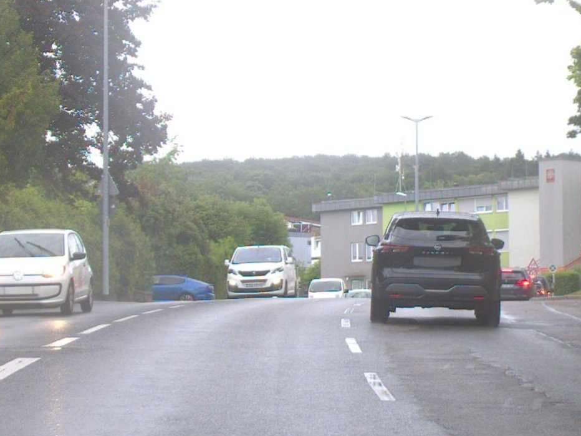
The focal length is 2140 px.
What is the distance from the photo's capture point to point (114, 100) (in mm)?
76377

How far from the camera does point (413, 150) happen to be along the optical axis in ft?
95.8

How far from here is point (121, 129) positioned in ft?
230

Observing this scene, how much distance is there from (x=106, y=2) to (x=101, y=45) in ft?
5.76

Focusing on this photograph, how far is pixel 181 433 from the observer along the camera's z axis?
13.5 meters

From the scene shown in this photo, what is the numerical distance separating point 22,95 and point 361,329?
21.4 m

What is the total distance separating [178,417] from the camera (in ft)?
47.2

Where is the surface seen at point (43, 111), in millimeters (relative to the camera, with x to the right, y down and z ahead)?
(-5607, -2394, 48471)

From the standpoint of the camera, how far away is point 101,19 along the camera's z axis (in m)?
69.6

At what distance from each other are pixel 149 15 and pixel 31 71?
2600 cm

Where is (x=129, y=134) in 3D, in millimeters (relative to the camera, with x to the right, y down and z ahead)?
(-5306, -2738, 70119)

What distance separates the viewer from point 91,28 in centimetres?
6798

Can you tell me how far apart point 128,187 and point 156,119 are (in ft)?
11.9

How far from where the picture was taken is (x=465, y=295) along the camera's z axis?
95.8ft

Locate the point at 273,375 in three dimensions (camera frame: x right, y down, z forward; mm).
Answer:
(-138, 1310, 17858)

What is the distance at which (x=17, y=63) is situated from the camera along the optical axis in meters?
47.8
